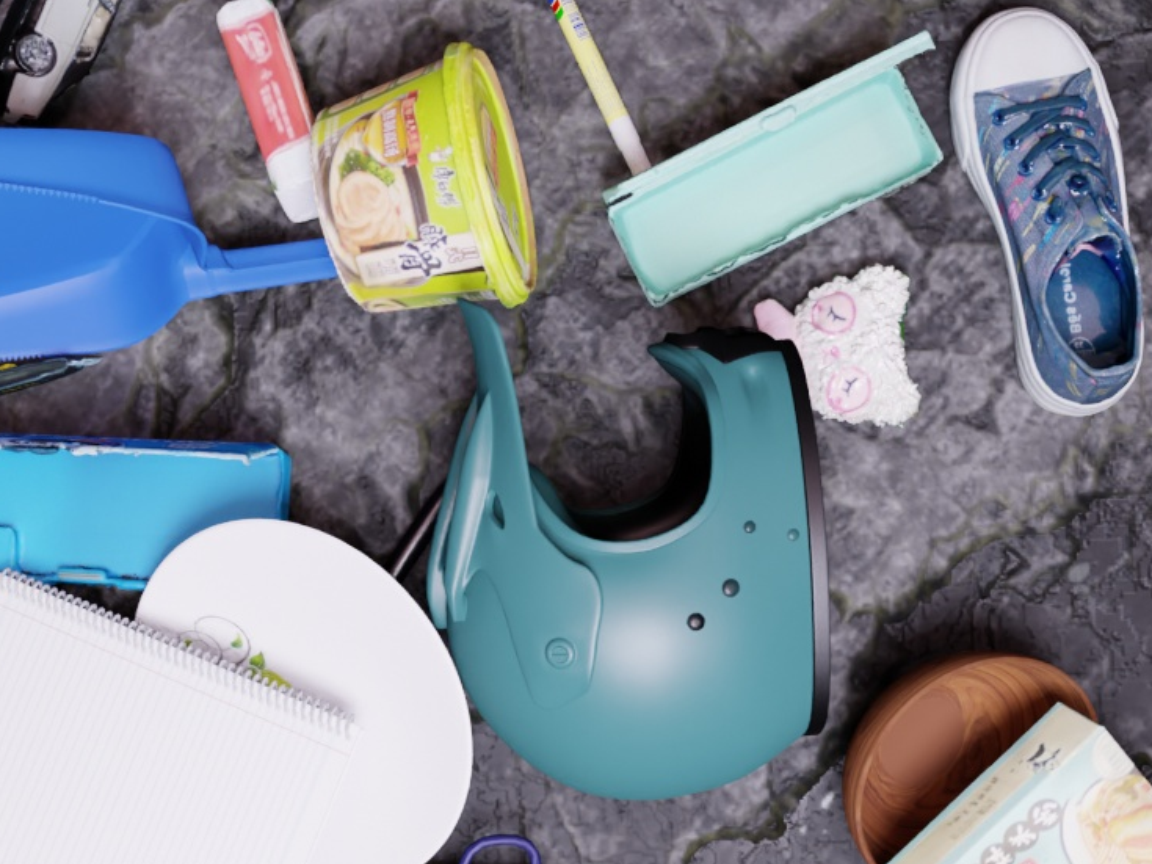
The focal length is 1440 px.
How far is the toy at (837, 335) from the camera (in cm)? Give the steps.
Opposite edges: (753, 314), (905, 314)
Actual size ≈ 8.8 cm
Size in pixels = 905 - 753 = 152 px
Distance = focal length · actual size / size in pixels = 1440 · 8.8 / 152 = 83.4 cm
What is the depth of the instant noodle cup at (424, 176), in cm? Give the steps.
Opposite edges: (451, 43), (451, 303)
Actual size ≈ 14.7 cm
Size in pixels = 303 - 43 = 260 px
Distance = focal length · actual size / size in pixels = 1440 · 14.7 / 260 = 81.4 cm
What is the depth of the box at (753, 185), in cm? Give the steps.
Opposite edges: (607, 206), (935, 46)
Actual size ≈ 20.6 cm
Size in pixels = √((935 - 607)² + (206 - 46)²) = 365 px
Distance = focal length · actual size / size in pixels = 1440 · 20.6 / 365 = 81.3 cm
